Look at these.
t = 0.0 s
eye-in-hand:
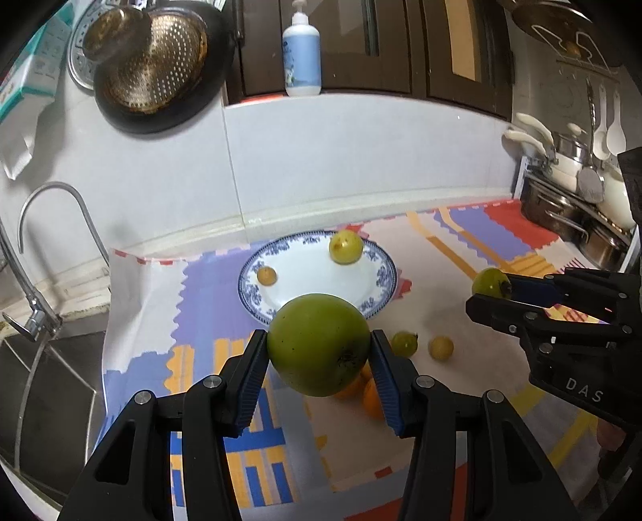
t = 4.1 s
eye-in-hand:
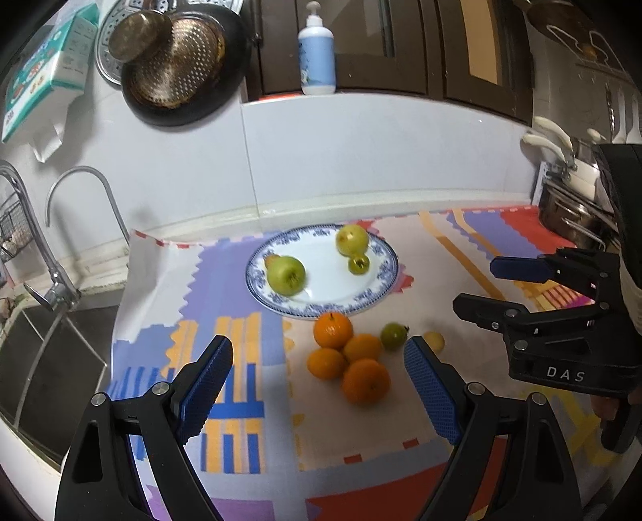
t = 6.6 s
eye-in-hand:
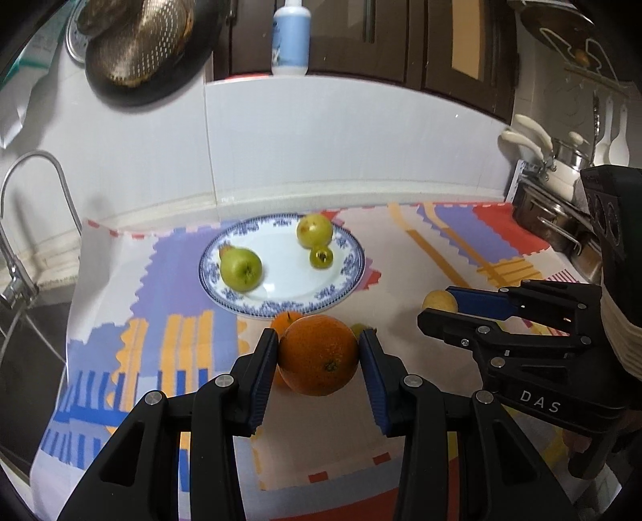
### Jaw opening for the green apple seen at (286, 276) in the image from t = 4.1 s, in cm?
My estimate is 5.0 centimetres.

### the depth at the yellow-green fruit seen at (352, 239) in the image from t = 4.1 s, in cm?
35.0 centimetres or so.

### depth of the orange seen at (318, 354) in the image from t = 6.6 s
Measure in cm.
Approximately 10.2 centimetres.

